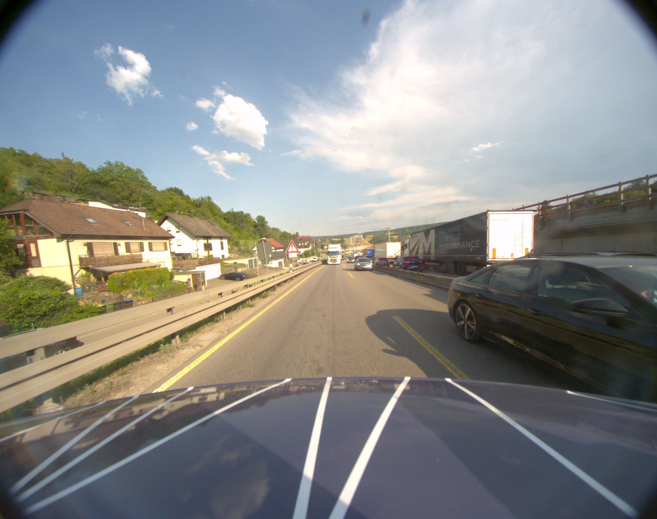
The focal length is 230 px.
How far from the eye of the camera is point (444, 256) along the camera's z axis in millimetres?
18164

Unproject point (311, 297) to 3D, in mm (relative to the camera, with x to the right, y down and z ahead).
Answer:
(-810, 1536, 9953)

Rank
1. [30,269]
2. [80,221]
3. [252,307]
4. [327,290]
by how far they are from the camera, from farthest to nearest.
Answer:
[80,221] → [30,269] → [327,290] → [252,307]

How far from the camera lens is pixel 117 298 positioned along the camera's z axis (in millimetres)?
22077

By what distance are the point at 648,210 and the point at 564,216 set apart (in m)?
4.39

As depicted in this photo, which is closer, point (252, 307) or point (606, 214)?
point (252, 307)

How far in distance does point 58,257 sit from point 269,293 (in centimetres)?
2423

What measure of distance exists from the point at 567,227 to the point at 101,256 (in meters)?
41.1

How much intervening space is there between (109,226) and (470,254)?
36033 mm

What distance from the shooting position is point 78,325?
16.6 metres

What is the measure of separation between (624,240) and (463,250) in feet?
27.7

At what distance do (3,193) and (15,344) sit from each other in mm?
53008

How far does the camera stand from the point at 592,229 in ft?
47.2

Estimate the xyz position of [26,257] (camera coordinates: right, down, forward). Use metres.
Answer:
(-27.68, -0.39, 21.03)

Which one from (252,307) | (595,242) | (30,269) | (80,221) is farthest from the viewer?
(80,221)

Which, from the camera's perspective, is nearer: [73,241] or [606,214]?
[606,214]

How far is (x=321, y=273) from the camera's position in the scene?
24.8m

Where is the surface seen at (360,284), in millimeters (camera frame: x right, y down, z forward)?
(1816, 1321, 13875)

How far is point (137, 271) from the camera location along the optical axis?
79.9 ft

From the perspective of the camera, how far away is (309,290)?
1232cm

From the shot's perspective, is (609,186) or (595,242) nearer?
(609,186)

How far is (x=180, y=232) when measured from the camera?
4790 cm

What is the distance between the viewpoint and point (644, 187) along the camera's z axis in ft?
38.2
